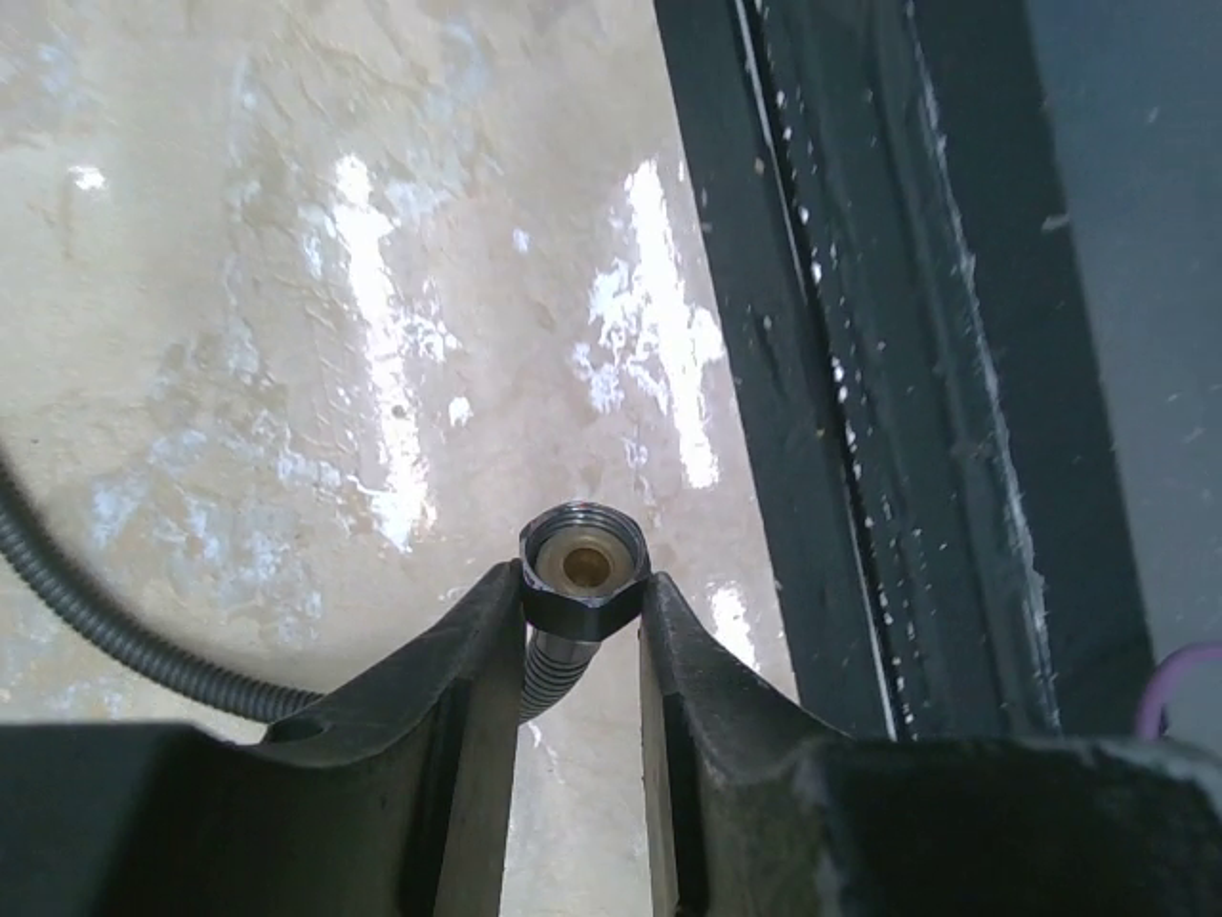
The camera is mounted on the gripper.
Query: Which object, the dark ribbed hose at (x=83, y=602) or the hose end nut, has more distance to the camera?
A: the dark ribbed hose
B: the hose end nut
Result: A
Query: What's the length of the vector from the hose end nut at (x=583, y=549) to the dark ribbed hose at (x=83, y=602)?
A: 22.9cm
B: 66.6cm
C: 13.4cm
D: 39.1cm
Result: A
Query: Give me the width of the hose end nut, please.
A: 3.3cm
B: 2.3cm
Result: B
